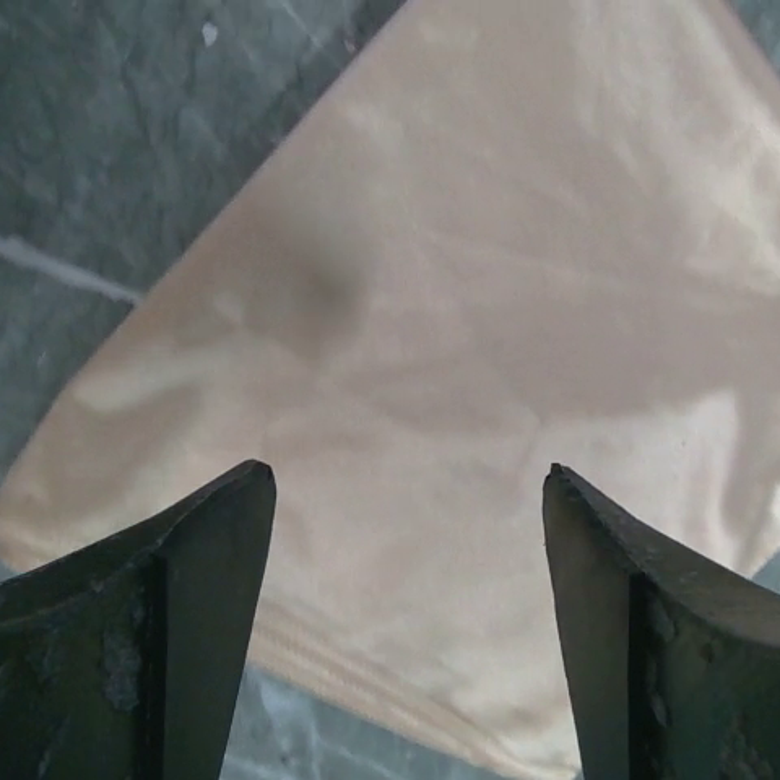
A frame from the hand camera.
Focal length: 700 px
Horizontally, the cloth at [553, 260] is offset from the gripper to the right.
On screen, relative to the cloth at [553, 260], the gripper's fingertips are lower.
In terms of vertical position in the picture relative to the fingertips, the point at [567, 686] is further down.
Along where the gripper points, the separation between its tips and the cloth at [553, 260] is 92 millimeters.
